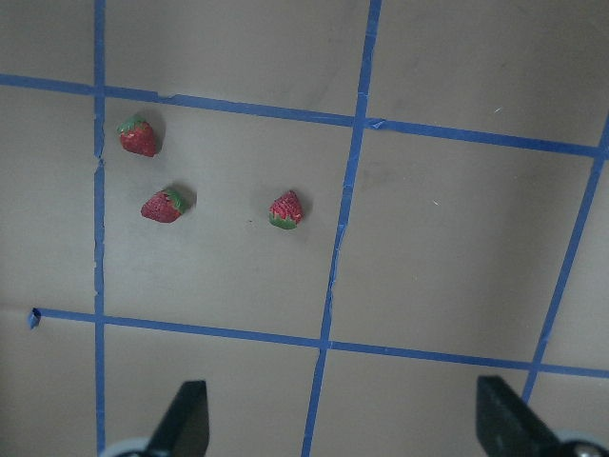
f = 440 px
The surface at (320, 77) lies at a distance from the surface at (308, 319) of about 9.6 inches.
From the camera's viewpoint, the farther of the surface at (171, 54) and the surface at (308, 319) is the surface at (308, 319).
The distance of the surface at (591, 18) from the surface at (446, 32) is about 5.0 inches.
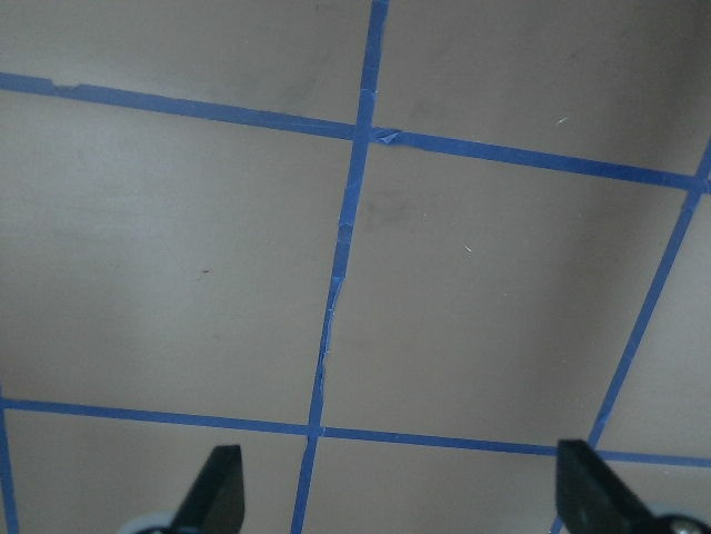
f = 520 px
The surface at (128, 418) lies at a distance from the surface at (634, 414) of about 16.1 inches.
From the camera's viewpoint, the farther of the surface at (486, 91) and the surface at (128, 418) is the surface at (128, 418).
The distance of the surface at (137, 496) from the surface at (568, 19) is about 18.7 inches.
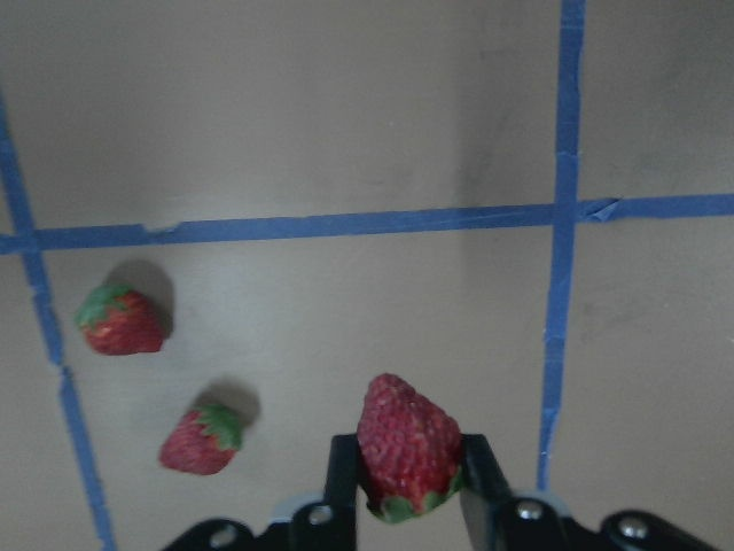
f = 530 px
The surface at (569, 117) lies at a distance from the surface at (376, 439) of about 6.3 inches.
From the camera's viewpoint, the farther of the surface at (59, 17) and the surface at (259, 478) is the surface at (259, 478).
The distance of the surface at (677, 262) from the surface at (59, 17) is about 11.2 inches.
